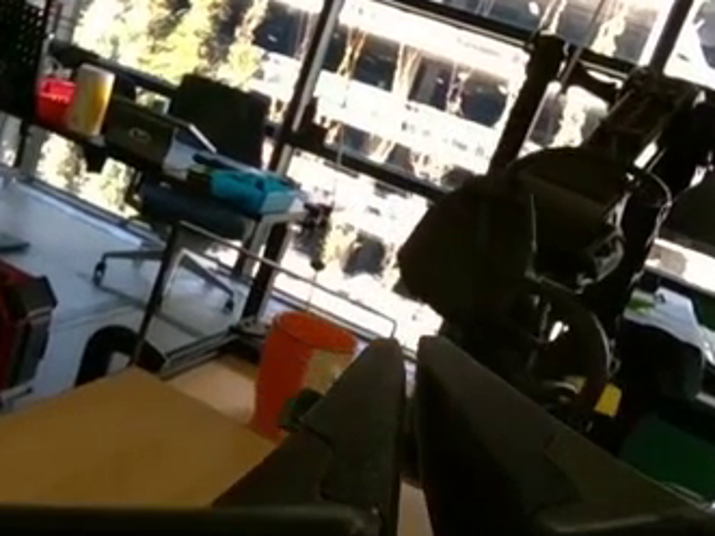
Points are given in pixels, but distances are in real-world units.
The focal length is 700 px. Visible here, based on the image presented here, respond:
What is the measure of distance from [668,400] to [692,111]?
719 millimetres

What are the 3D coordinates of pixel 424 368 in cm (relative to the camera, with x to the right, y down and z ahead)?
(0.9, 1.3, 9.5)

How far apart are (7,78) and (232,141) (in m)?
1.233

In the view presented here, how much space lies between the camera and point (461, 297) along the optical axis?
1.097 feet

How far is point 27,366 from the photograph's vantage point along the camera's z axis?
1.937 meters

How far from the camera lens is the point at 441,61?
3365 mm

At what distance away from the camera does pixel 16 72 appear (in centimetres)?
221.0

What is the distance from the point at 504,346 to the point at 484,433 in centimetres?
31.4

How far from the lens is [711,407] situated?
3.676 feet

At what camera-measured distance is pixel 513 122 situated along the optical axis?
126.5cm

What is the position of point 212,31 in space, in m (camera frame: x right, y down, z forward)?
(-0.755, -1.230, 3.566)

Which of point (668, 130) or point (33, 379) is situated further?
point (33, 379)

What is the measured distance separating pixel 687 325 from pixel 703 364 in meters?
0.170

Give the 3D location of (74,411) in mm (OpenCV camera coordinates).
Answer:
(-203, 103, 497)

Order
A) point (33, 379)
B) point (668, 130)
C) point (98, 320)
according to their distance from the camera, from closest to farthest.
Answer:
point (668, 130) < point (33, 379) < point (98, 320)

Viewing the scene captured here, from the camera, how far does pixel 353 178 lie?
353.8 cm

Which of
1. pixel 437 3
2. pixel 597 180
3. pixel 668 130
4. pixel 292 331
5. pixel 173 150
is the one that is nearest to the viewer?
pixel 597 180

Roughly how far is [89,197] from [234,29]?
3.980 ft

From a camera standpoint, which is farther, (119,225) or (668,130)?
(119,225)

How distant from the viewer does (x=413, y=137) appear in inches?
136.15

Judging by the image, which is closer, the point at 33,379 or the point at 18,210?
the point at 33,379

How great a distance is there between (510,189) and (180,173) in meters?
1.962

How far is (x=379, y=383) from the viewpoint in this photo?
0.286 feet
